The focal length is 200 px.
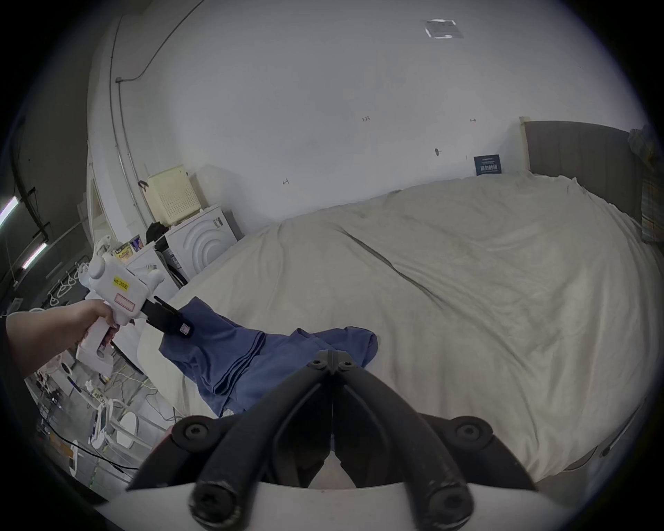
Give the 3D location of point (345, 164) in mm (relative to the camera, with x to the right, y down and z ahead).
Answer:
(80, -610, 1083)

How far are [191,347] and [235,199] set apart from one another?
1.466m

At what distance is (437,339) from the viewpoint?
0.241 m

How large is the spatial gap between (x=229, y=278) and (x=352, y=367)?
0.760m

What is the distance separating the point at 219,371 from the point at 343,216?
75.1cm

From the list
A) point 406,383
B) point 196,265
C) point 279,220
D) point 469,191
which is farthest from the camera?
point 279,220

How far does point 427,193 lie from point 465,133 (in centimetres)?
50.9

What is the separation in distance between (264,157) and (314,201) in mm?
484

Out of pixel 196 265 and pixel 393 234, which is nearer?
pixel 393 234

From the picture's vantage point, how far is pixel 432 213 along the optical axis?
1.909ft

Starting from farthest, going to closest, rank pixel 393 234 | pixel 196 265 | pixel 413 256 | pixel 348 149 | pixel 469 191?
pixel 196 265 → pixel 348 149 → pixel 469 191 → pixel 393 234 → pixel 413 256

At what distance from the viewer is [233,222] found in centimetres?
159.8

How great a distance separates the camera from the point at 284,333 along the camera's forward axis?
14.32 inches

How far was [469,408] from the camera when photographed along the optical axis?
145 millimetres

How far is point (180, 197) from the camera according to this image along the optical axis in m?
1.244

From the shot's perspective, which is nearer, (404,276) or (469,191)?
(404,276)

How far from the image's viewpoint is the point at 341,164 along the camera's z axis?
1.089m

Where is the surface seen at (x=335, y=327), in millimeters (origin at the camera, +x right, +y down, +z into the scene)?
(7, 109, 334)

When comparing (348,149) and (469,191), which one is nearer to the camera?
(469,191)

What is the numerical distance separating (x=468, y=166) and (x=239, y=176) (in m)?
1.579

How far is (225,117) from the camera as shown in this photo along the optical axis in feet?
3.468

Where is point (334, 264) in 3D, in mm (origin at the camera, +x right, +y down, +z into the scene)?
(8, -3, 516)

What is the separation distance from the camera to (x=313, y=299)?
0.422m
